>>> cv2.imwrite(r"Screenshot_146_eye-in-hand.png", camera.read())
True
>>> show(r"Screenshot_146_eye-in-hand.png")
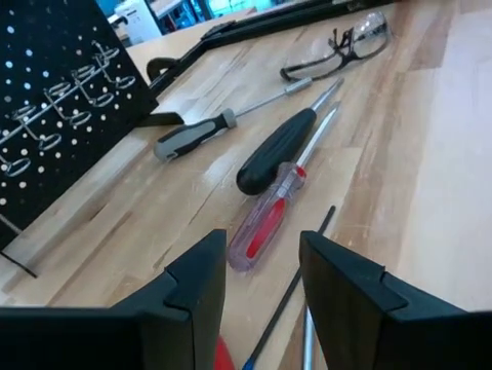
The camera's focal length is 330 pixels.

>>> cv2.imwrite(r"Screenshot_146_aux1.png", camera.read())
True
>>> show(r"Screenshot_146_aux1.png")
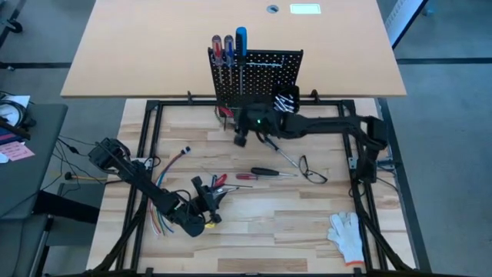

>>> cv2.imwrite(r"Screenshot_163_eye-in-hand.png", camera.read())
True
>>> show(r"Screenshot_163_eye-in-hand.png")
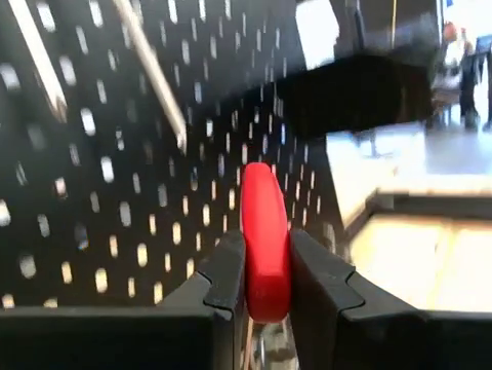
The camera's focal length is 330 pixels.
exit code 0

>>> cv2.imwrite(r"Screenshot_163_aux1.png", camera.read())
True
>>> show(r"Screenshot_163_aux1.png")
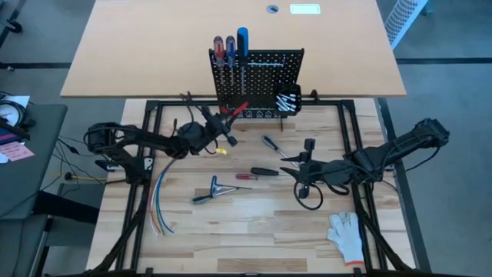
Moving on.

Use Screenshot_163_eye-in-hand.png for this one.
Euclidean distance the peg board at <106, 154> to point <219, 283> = 129 mm.
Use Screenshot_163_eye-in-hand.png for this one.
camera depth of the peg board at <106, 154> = 172 mm.
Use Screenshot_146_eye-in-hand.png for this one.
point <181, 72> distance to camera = 656 mm.
